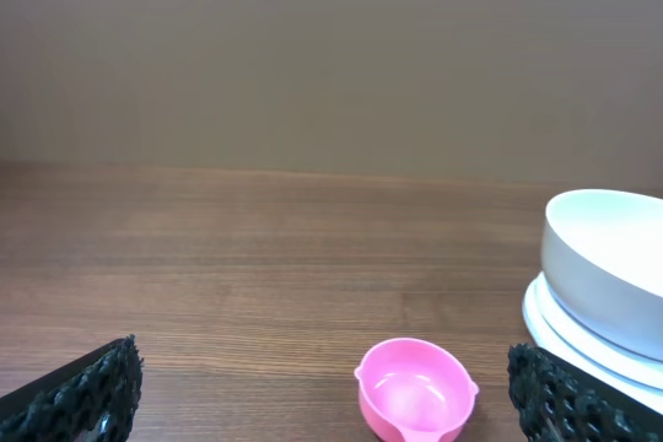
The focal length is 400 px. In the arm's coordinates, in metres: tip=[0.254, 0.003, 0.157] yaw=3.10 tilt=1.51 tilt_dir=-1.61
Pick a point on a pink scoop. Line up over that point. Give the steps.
Pink scoop: at (414, 387)
Spot straight below the gripper: below the image
Gap right in the image ≈ 0.065 m
Gap up in the image ≈ 0.121 m
Image right, in the arm's axes = (cos(yaw), sin(yaw)) = (cos(3.10), sin(3.10)) = (-0.999, 0.042)
Image up, in the arm's axes = (-sin(yaw), cos(yaw)) = (-0.042, -0.999)
Move = gap right × image right + gap up × image up = 0.065 × (-0.999, 0.042) + 0.121 × (-0.042, -0.999) = (-0.070, -0.118) m
New position = tip + move = (0.254, 0.003) + (-0.070, -0.118) = (0.184, -0.115) m
Length of the move = √((-0.070)² + (-0.118)²) = 0.137 m
Already lined up (within 0.02 m)? 0.137 ≥ 0.02, so no
